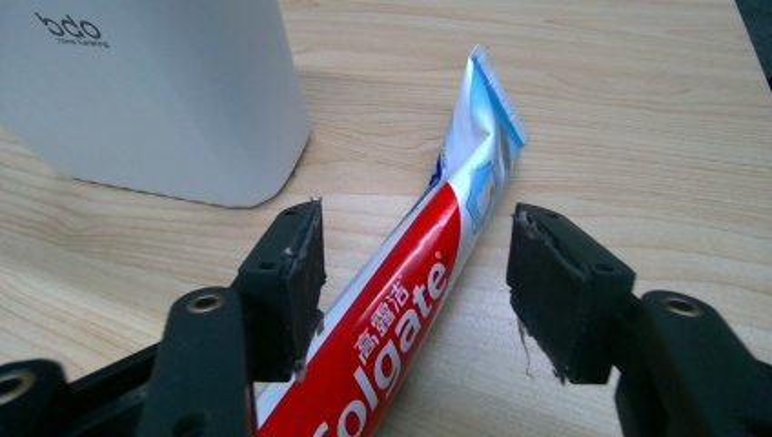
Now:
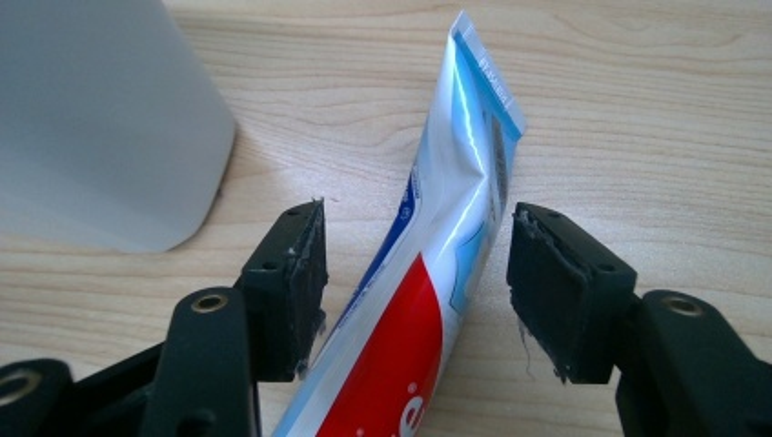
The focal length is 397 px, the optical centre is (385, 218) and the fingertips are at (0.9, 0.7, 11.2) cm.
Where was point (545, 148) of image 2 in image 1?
[542, 154]
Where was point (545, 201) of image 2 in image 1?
[541, 191]
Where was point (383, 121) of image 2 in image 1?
[418, 133]
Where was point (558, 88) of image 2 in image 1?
[552, 117]
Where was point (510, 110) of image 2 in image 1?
[514, 122]
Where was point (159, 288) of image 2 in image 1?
[241, 234]
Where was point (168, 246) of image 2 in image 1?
[252, 203]
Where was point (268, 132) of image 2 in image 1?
[333, 138]
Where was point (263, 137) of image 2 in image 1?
[328, 141]
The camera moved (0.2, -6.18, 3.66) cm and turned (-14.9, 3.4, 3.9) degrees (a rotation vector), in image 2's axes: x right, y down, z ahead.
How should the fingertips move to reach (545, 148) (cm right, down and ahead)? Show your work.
Same point in image 1: (542, 154)
Lens distortion: small
With the camera's turn undone = (542, 154) rotated by (14.9, -3.4, -3.9) degrees = (518, 33)
Disparity in y = 33 - 148 = -115 px
Pixels from centre = 33 - 218 = -185 px
Depth = (focal length * move down - pixels from centre * move ahead) / disparity = (397 * (-6.18) - (-185) * 3.66) / (-115) = (-2453.46 - (-677.1)) / (-115) = -1776.36 / (-115) = 15.4 cm
Right of the camera = (x - centre x) * depth / focal length = (545 - 385) * 15.4 / 397 = 6.2 cm
Down from the camera = (y - centre y) * depth / focal length = (148 - 218) * 15.4 / 397 = -2.7 cm
Offset = (right, down, depth) - fingertips = (6.2, -2.7, 15.4) - (0.9, 0.7, 11.2) = (5.3, -3.4, 4.2) cm
Between the fingers? no
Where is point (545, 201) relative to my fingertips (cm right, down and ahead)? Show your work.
Same point in image 1: (541, 191)
Lens distortion: small
With the camera's turn undone = (541, 191) rotated by (14.9, -3.4, -3.9) degrees = (516, 74)
Disparity in y = 74 - 201 = -127 px
Pixels from centre = 74 - 218 = -144 px
Depth = (focal length * move down - pixels from centre * move ahead) / disparity = (397 * (-6.18) - (-144) * 3.66) / (-127) = (-2453.46 - (-527.04)) / (-127) = -1926.42 / (-127) = 15.2 cm
Right of the camera = (x - centre x) * depth / focal length = (545 - 385) * 15.2 / 397 = 6.1 cm
Down from the camera = (y - centre y) * depth / focal length = (201 - 218) * 15.2 / 397 = -0.7 cm
Offset = (right, down, depth) - fingertips = (6.1, -0.7, 15.2) - (0.9, 0.7, 11.2) = (5.2, -1.4, 4.0) cm
Between the fingers? no
